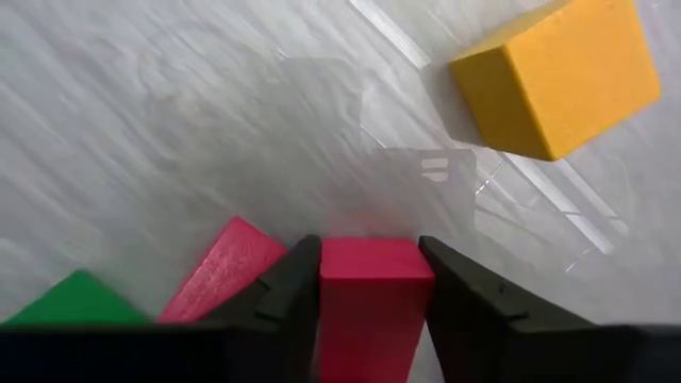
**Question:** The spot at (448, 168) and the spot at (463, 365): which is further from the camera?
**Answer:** the spot at (448, 168)

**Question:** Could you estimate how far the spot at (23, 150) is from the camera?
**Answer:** ~0.096 metres

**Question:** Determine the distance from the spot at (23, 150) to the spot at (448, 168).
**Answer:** ~0.124 metres

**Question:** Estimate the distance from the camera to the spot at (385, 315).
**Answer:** ~0.090 metres

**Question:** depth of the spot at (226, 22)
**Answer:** ~0.093 metres

